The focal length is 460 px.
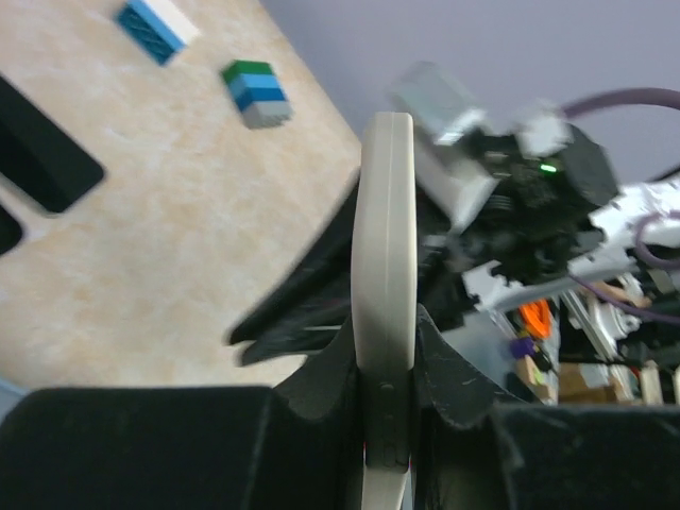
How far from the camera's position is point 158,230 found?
0.47 meters

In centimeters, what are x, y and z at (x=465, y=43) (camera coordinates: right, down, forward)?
(19.7, -33.3, 70.0)

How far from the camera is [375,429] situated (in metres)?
0.10

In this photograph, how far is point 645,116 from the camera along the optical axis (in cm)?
65.8

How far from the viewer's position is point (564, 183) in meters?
0.24

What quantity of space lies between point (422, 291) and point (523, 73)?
1.920ft

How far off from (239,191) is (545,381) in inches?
31.04

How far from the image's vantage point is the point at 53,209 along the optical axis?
15.66 inches

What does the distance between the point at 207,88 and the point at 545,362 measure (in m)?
0.85

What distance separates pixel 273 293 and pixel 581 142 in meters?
0.20

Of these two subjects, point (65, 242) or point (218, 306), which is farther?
point (218, 306)

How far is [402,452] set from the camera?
103mm

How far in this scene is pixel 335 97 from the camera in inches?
32.74

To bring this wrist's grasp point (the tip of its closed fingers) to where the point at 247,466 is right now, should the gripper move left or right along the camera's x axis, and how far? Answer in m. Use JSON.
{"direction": "left", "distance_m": 0.023}

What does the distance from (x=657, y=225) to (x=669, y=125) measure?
1.280ft

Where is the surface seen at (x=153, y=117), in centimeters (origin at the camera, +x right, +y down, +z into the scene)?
(-19.5, -14.6, 50.7)

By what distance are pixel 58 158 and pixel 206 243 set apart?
14.7 cm

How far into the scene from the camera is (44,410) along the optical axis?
0.117 feet

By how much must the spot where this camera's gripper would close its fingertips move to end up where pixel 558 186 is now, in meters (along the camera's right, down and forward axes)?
(0.104, -0.057, 0.093)

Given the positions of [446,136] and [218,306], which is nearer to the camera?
[446,136]

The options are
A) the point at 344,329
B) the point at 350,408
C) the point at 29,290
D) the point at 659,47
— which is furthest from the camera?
the point at 659,47

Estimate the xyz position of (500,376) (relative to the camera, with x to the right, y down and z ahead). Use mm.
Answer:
(316, 239, 871)

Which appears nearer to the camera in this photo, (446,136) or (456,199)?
(446,136)

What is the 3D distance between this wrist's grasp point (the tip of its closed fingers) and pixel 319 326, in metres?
0.11

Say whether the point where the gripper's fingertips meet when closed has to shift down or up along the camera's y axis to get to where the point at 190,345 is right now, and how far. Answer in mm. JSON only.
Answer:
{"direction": "down", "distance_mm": 66}

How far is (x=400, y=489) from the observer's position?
0.11m

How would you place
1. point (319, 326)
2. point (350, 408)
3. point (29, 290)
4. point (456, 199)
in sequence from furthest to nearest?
1. point (29, 290)
2. point (319, 326)
3. point (456, 199)
4. point (350, 408)
